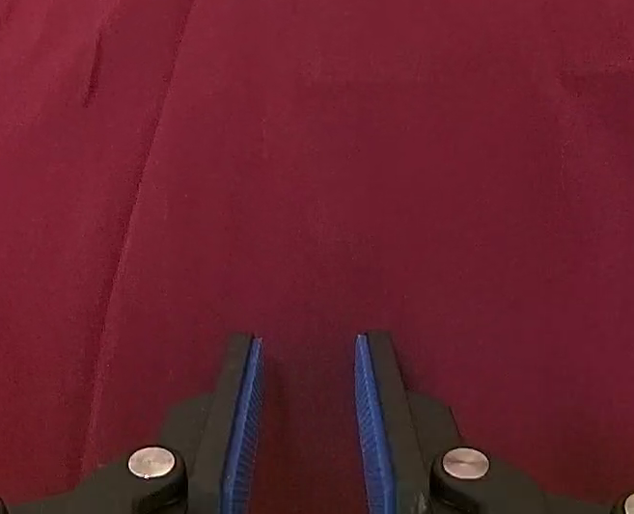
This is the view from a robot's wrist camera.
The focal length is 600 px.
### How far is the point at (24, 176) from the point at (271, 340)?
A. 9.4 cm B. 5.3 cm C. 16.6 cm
A

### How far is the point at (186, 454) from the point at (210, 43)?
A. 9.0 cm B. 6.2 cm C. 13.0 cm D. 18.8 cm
C

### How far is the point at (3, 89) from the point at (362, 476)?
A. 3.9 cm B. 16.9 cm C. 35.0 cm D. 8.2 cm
B

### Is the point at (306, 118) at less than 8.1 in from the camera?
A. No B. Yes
B

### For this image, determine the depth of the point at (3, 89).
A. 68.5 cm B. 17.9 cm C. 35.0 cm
B

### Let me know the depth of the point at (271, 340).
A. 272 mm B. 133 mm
B

